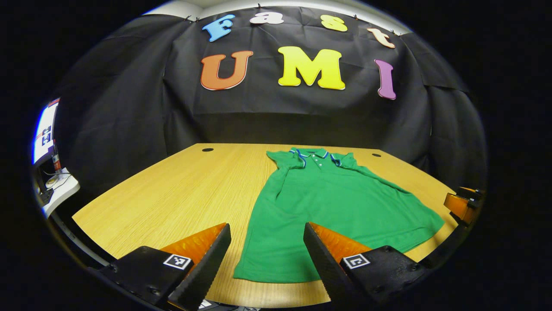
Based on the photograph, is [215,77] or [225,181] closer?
[225,181]

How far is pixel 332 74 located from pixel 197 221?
32.47 inches

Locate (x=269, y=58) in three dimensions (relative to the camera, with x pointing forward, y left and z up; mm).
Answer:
(550, 28, 588)

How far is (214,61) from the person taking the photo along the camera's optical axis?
554mm

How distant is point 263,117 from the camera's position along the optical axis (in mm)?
656

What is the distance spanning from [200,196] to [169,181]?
5.52 inches

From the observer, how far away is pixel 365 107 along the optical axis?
0.597 metres

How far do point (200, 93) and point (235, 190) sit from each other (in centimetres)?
65.7

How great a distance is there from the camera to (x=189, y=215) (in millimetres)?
202

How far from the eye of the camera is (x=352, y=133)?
658 mm

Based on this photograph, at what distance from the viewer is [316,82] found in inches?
22.79

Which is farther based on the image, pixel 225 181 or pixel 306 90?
pixel 306 90

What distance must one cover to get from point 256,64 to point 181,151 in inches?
24.94

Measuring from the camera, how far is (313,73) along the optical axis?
55.4cm

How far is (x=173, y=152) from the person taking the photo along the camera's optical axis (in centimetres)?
69.5

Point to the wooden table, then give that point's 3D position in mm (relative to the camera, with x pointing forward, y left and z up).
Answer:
(172,190), at (265, 253, -93)

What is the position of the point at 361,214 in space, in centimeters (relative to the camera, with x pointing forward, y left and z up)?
(21.7, -17.4, -13.0)

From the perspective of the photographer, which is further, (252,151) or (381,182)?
(252,151)

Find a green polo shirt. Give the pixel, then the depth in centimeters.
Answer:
(327, 203), 26.4 centimeters
